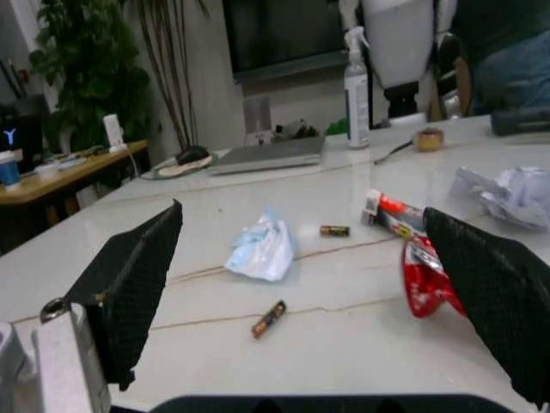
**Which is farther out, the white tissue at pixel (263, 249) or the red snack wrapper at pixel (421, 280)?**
the white tissue

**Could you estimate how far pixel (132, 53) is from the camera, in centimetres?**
243.5 cm

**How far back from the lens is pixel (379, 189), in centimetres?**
49.5 cm

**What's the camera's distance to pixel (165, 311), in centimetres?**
33.6 cm

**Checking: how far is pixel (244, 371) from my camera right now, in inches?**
9.8 in

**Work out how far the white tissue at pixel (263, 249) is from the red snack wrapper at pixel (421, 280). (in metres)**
0.206 m

